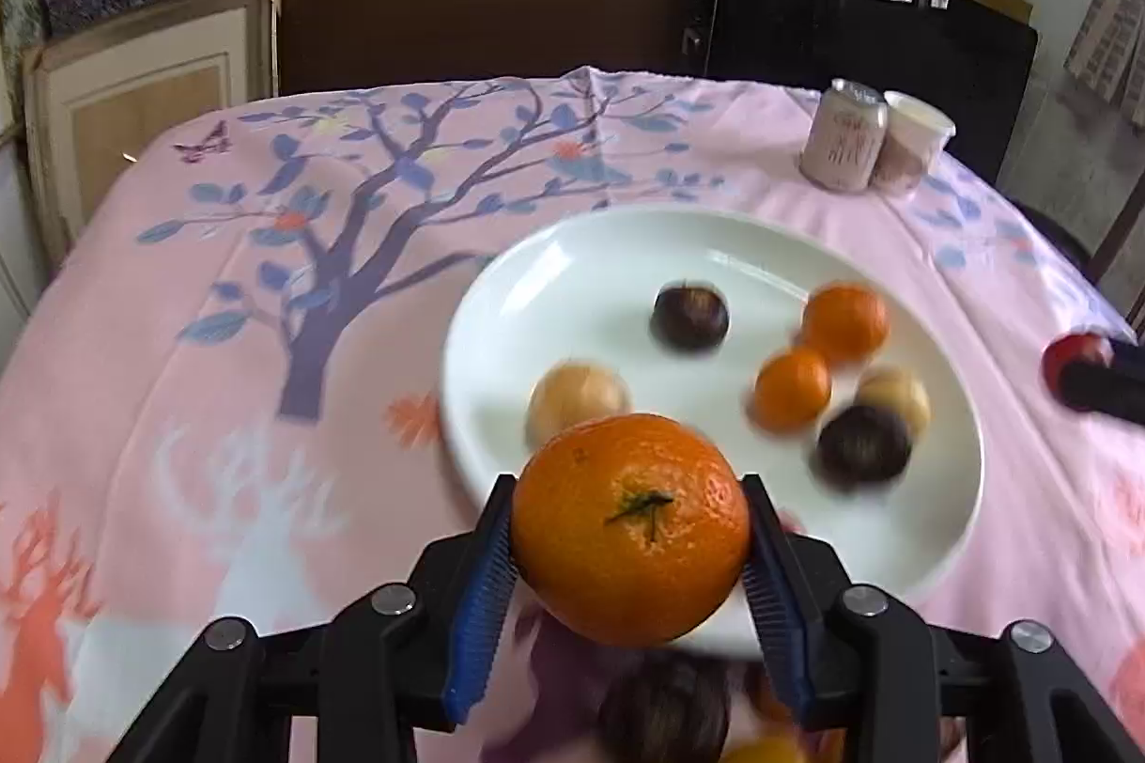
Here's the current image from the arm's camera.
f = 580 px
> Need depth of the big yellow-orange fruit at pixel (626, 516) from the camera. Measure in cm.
Around 8.9 cm
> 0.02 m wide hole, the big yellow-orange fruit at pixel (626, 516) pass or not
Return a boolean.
False
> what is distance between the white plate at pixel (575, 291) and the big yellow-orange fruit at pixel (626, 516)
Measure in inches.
Around 8.8 in
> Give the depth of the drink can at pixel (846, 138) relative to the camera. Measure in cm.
Around 44.1 cm
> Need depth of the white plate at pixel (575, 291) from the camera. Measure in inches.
Around 11.9 in
